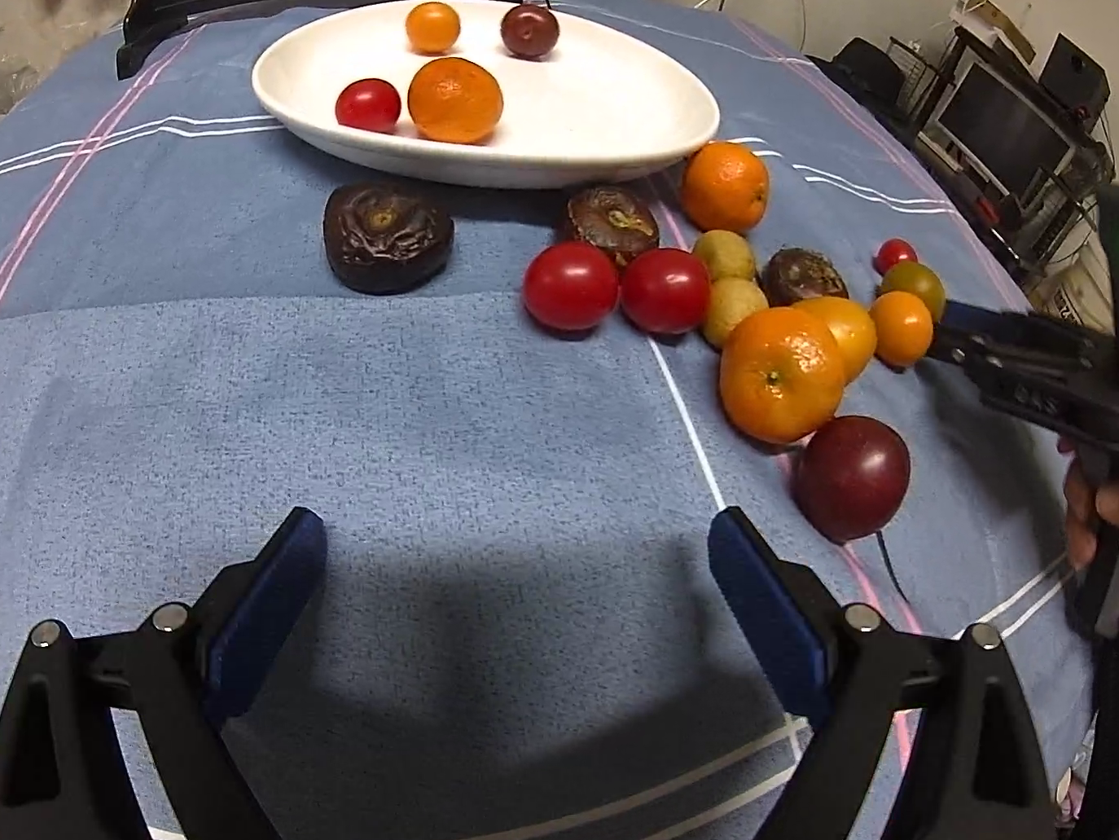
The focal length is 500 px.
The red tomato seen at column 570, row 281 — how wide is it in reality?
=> Approx. 3.0 centimeters.
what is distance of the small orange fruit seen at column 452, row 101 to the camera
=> Approx. 19.1 centimeters.
